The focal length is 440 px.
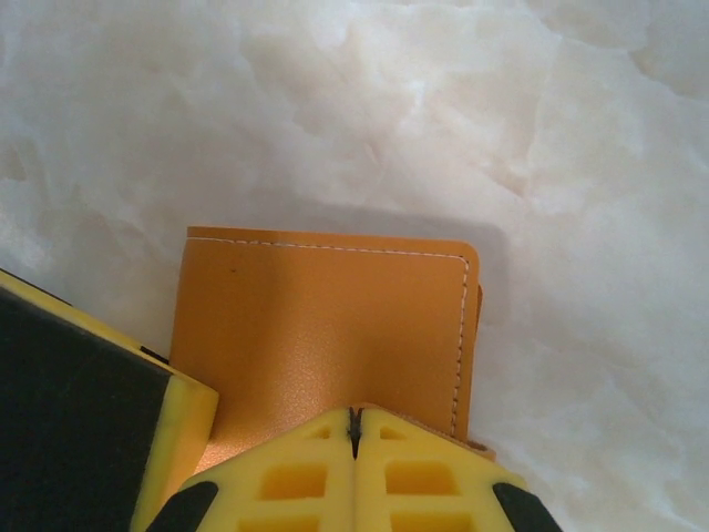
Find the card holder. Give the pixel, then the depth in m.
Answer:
(321, 320), 0.103 m

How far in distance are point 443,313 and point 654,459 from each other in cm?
6.7

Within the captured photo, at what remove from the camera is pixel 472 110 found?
0.375 feet

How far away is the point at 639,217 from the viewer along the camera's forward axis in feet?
0.36

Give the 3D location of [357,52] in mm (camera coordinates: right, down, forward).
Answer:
(1, -59, 118)

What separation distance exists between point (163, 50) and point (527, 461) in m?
0.15

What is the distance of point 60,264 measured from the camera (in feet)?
0.42

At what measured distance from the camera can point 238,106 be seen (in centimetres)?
12.2

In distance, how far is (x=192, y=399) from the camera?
80 mm

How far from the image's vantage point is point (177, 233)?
12.4 cm

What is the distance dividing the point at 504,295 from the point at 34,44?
155 millimetres

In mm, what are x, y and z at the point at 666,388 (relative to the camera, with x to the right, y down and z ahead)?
(78, 30, 108)

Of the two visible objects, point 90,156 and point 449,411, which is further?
point 90,156

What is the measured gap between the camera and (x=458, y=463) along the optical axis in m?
0.07

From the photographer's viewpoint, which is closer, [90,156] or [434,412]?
[434,412]

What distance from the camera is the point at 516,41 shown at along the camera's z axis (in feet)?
0.37
